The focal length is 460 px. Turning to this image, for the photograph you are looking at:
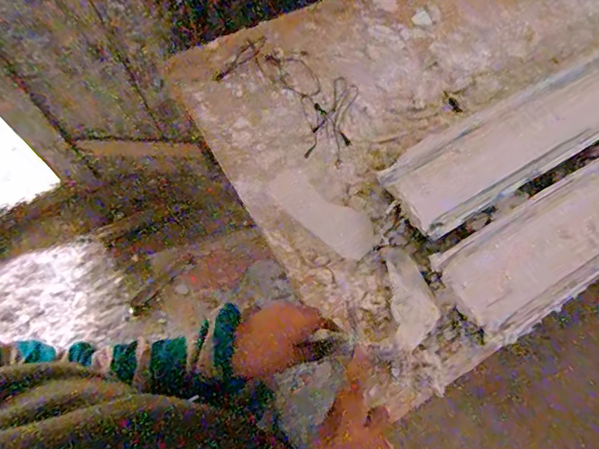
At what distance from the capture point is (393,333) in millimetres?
533

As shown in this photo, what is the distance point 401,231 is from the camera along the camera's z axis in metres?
0.563

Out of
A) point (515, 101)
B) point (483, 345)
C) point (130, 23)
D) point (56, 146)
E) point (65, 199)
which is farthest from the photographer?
point (65, 199)

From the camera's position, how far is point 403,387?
51.6cm

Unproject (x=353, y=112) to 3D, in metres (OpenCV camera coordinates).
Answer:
(0.079, -0.162, 0.665)

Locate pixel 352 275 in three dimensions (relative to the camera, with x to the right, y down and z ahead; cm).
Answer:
(6.5, 6.3, 56.2)

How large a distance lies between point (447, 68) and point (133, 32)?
620mm

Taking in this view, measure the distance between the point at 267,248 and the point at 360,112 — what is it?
0.807 feet

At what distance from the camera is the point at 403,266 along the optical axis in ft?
1.819

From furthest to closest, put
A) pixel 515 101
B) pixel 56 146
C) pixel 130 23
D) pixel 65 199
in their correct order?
pixel 65 199
pixel 56 146
pixel 130 23
pixel 515 101

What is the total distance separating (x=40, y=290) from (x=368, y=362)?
119.5 centimetres

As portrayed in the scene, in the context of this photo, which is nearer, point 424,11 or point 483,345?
point 483,345

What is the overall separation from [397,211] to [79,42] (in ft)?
2.533

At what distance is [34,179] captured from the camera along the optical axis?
1.404 metres

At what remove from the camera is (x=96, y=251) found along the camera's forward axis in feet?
4.553

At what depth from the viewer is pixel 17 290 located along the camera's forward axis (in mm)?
1348

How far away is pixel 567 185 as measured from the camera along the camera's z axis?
577 mm

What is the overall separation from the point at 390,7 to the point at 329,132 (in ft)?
0.883

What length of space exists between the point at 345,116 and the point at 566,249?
336mm

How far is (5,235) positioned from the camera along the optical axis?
1.386 metres

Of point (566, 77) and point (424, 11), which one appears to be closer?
point (566, 77)

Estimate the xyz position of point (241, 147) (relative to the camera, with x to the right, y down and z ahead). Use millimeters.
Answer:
(-79, -106, 632)

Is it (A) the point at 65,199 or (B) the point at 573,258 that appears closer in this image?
(B) the point at 573,258
